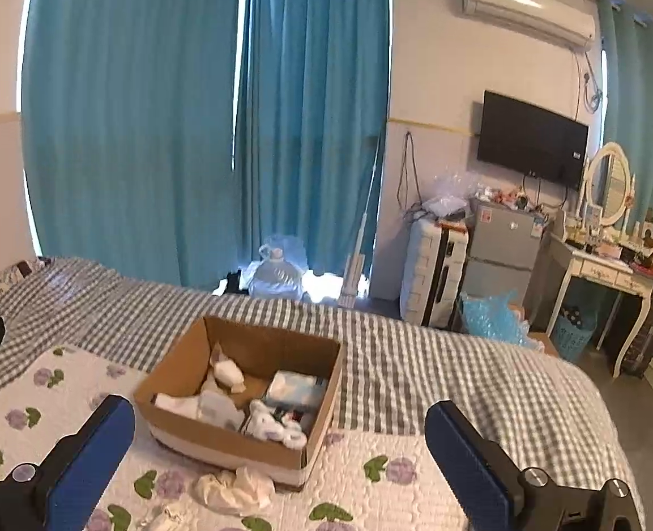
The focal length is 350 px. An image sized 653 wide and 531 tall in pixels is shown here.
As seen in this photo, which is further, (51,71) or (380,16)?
(380,16)

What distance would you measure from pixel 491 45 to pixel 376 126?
0.946 m

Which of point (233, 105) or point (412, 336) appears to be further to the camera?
point (233, 105)

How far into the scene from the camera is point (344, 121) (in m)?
2.068

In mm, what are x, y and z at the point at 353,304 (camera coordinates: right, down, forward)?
(173, 243, 2189)

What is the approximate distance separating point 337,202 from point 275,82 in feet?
2.952

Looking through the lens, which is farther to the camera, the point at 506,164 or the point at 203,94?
the point at 506,164

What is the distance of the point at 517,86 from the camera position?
1675 mm

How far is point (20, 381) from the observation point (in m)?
0.418

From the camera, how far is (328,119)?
2063 millimetres

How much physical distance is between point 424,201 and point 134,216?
63.50 inches

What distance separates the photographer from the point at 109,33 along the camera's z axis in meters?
0.908

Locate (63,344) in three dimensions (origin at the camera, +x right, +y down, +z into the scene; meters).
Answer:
(-0.512, 0.147, 0.528)

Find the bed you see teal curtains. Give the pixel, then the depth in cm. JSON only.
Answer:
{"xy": [135, 105], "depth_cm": 117.3}

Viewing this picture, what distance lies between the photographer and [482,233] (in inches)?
65.95

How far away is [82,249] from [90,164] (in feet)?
1.048

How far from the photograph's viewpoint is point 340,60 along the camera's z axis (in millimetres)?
1922

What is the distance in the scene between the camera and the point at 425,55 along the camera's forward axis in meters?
1.772
